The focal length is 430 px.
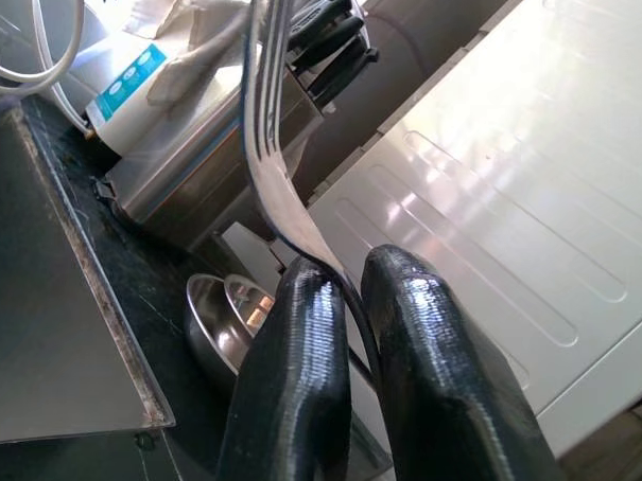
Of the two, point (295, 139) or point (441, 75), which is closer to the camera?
point (295, 139)

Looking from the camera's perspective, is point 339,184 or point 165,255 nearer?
point 165,255

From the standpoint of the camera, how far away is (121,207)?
1.415 ft

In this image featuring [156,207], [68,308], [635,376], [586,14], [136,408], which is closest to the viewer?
[136,408]

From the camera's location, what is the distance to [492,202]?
25.60 inches

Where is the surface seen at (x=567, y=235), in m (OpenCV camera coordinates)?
(0.349, -0.007, 0.597)

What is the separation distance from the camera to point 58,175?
40.4 cm

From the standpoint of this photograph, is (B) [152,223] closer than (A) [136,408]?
No

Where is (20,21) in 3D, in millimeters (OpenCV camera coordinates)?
(-320, -233, 440)

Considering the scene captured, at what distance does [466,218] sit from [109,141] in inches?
20.09

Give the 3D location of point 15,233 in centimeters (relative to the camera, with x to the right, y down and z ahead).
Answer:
(-27.5, -0.6, 37.5)

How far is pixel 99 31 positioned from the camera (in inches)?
20.36

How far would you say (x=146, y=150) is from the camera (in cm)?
46.0

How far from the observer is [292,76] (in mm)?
441

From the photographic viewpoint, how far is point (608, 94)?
2.093ft

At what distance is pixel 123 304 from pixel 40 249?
10.1cm

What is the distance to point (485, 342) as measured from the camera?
0.062 meters

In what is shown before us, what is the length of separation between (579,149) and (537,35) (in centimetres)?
23.5

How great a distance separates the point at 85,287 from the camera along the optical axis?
0.325m

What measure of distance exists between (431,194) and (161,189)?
43.1 cm

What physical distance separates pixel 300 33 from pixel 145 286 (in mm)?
305

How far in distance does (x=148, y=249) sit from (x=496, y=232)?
1.594ft

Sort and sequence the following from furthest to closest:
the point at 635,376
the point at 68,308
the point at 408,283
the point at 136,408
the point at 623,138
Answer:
the point at 623,138 > the point at 635,376 > the point at 68,308 > the point at 136,408 > the point at 408,283
